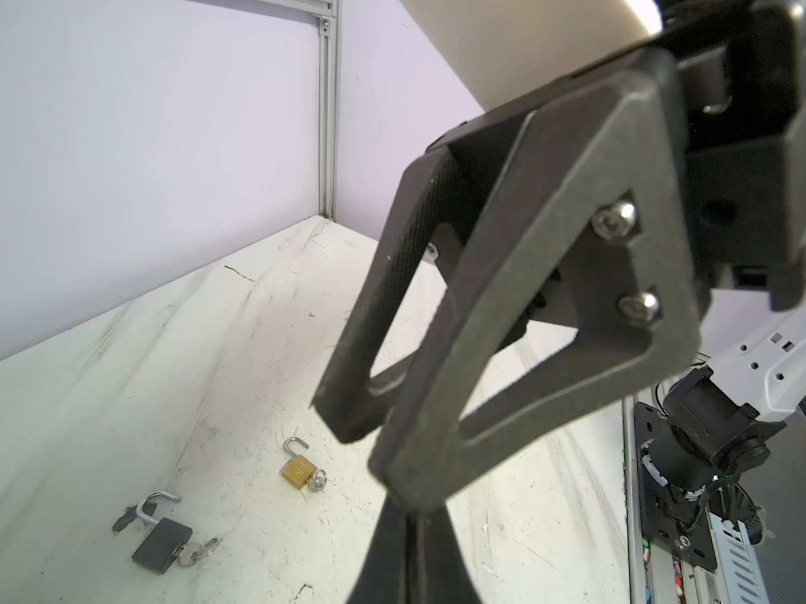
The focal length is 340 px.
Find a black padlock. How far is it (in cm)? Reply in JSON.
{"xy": [168, 537], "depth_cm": 29.1}
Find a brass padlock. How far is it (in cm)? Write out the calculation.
Location: (299, 470)
Opposite edges: (284, 441), (314, 490)
Span in pixels = √((314 - 284)² + (490 - 441)²) = 57 px
True span ≈ 6.2 cm
Depth = focal length × true span / span in pixels = 340 × 6.2 / 57 = 37.0 cm
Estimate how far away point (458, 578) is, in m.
0.060
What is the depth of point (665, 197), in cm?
6.6
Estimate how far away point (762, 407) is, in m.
0.326
